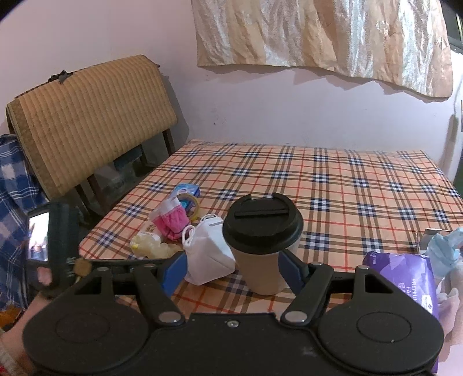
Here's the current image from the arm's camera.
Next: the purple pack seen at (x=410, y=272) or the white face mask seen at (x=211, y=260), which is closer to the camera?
The purple pack.

